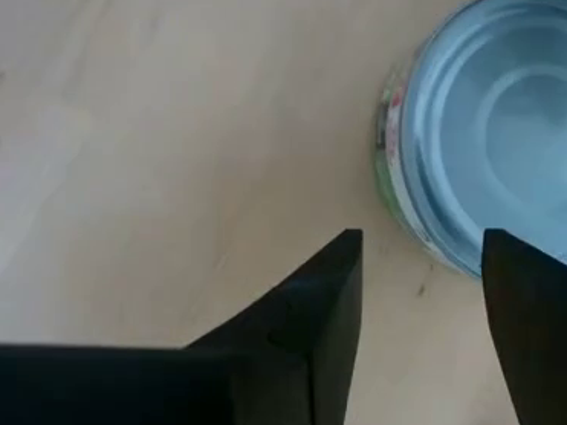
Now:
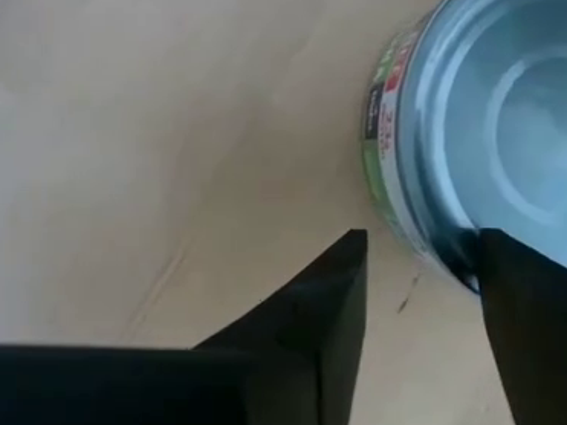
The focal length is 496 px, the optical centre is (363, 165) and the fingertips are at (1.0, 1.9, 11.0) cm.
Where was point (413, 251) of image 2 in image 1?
[423, 246]
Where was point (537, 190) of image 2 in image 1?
[525, 187]
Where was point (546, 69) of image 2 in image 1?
[526, 84]
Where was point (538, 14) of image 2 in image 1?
[518, 40]
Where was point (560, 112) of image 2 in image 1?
[540, 119]
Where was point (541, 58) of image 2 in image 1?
[522, 76]
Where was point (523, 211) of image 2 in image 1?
[514, 206]
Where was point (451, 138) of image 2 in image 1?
[447, 145]
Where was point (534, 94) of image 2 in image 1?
[517, 105]
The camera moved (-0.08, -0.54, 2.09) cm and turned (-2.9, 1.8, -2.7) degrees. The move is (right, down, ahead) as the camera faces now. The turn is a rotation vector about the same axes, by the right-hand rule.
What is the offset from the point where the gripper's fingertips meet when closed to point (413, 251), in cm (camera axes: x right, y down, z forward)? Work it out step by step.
Same point in image 1: (423, 246)
Lens distortion: small
Without the rotation = (423, 246) rotated by (2.9, -1.8, 2.7) degrees = (404, 223)
Shift in y = 223 - 251 = -28 px
Pixels from centre = 223 - 165 = 58 px
Depth = (focal length × move down - pixels from centre × move ahead) / shift = (496 × (-0.54) - 58 × 2.09) / (-28) = (-267.84 - 121.22) / (-28) = -389.06 / (-28) = 13.9 cm
Right of the camera = (x - centre x) × depth / focal length = (413 - 363) × 13.9 / 496 = 1.4 cm
Down from the camera = (y - centre y) × depth / focal length = (251 - 165) × 13.9 / 496 = 2.4 cm
From the fingertips = (right, down, depth) - fingertips = (1.4, 2.4, 13.9) - (1.0, 1.9, 11.0) = (0.4, 0.5, 2.9) cm
Between the fingers? no
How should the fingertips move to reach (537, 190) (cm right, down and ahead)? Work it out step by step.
Same point in image 1: (525, 187)
Lens distortion: small
Without the rotation = (525, 187) rotated by (2.9, -1.8, 2.7) degrees = (507, 169)
Shift in x = 507 - 537 = -30 px
Pixels from centre = 507 - 363 = 144 px
Depth = (focal length × move right - pixels from centre × move ahead) / shift = (496 × (-0.08) - 144 × 2.09) / (-30) = (-39.68 - 300.96) / (-30) = -340.64 / (-30) = 11.4 cm
Right of the camera = (x - centre x) × depth / focal length = (537 - 363) × 11.4 / 496 = 4.0 cm
Down from the camera = (y - centre y) × depth / focal length = (190 - 165) × 11.4 / 496 = 0.6 cm
From the fingertips = (right, down, depth) - fingertips = (4.0, 0.6, 11.4) - (1.0, 1.9, 11.0) = (3.0, -1.3, 0.4) cm
Between the fingers? maybe
